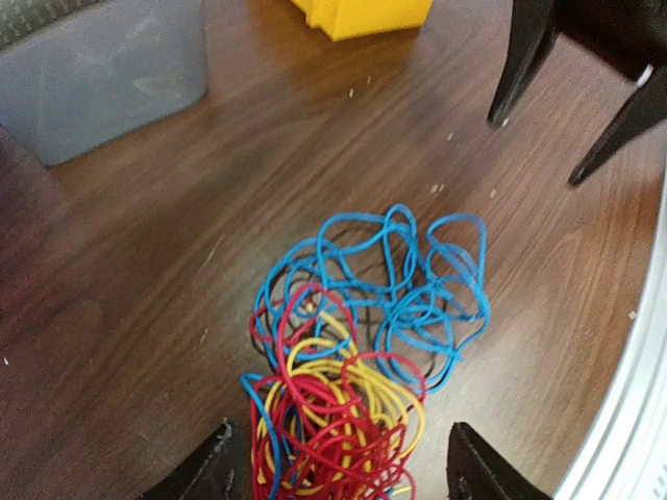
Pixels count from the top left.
Distance from the fingertips to the yellow bin near (341, 20): 0.275 m.
To bring the jaws onto the grey bin near (117, 65) vertically in the wrist view, the gripper should travel 0.123 m up.
Along where the gripper points, the separation between its tips and the grey bin near (117, 65) is 0.102 m.
Measured sideways from the fingers, the position of the grey bin near (117, 65) is 0.119 m to the left.
